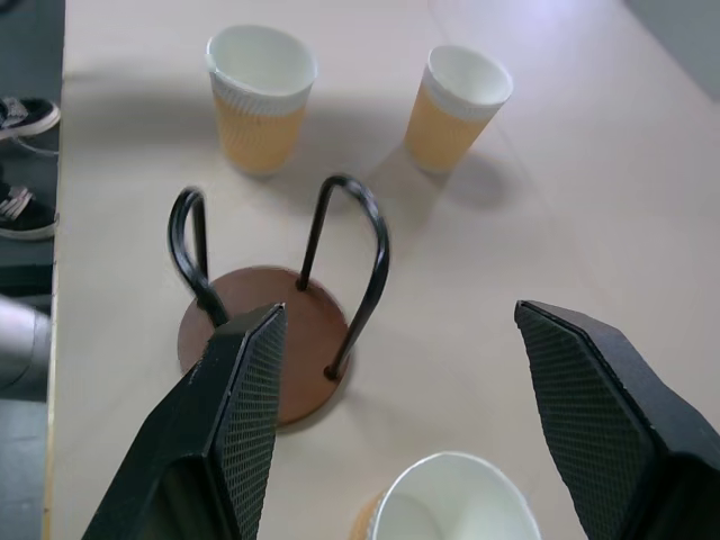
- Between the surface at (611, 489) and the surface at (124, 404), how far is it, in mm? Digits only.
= 248
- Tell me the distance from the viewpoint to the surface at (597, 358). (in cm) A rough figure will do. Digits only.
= 7
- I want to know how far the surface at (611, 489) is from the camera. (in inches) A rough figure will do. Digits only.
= 3
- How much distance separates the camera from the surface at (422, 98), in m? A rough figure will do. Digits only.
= 0.36
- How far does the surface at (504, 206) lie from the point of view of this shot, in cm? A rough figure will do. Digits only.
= 41
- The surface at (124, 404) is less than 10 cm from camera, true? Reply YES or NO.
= NO
